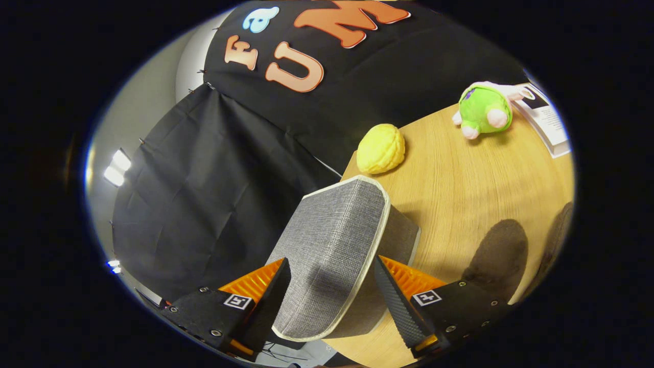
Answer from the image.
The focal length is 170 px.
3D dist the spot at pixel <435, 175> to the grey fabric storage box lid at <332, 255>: 30 centimetres.
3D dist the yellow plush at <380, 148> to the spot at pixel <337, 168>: 73 centimetres.
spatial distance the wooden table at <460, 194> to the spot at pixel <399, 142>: 23 centimetres.
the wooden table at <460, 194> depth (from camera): 24 centimetres.
